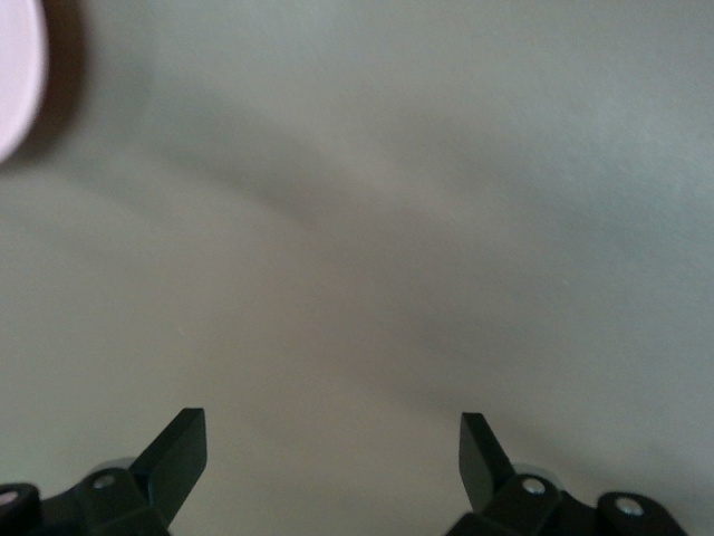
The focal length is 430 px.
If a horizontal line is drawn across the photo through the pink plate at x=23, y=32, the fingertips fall below it.
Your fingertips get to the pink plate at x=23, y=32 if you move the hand 16.8 cm to the left, 18.3 cm up and 7.9 cm forward.
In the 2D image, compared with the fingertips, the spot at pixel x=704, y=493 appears lower.
